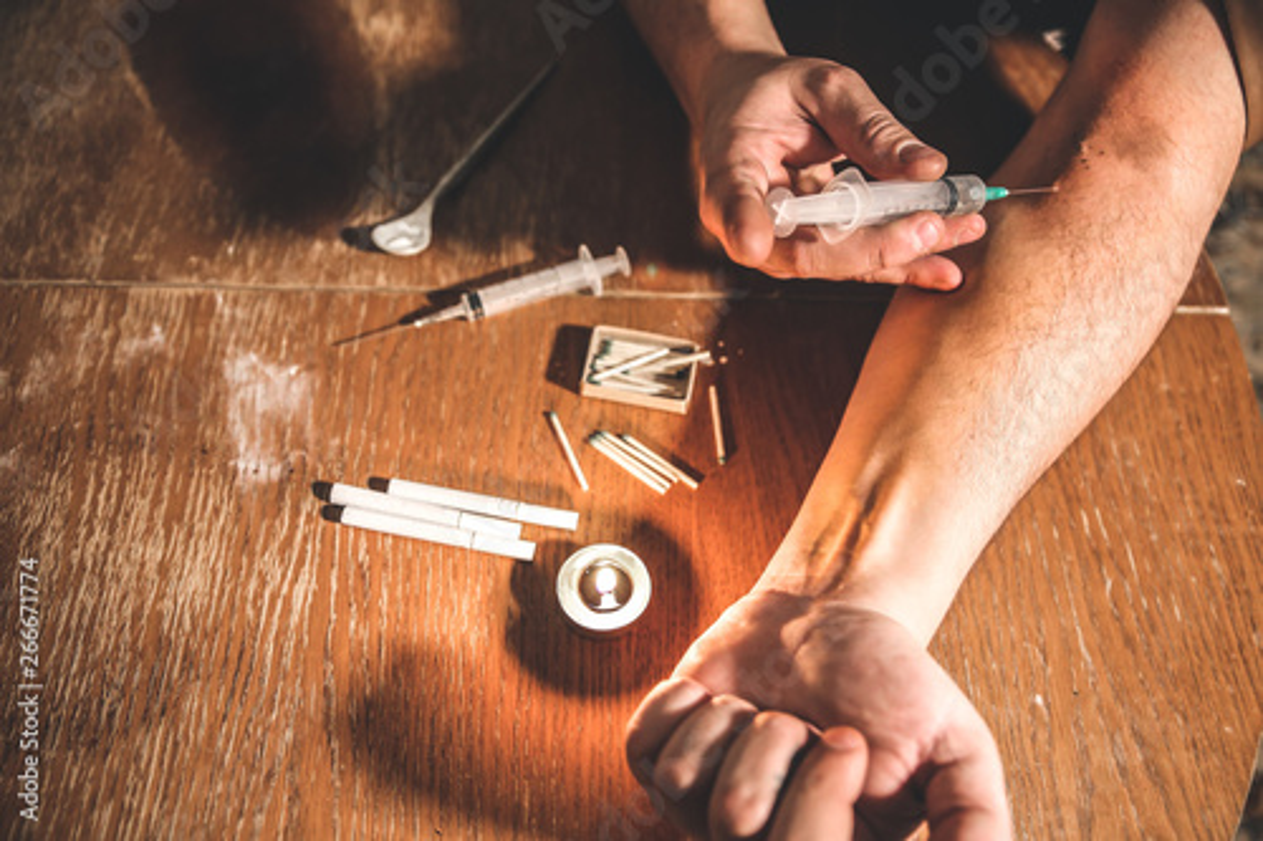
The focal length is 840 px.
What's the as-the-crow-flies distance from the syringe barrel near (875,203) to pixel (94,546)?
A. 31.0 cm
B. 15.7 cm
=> A.
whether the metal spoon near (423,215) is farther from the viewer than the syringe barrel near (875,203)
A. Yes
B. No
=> A.
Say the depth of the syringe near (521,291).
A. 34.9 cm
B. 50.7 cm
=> A.
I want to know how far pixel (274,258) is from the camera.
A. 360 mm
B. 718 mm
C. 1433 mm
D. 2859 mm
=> A.
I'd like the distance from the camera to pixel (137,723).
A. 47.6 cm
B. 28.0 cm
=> B.
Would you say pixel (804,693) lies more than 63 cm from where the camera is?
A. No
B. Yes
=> A.
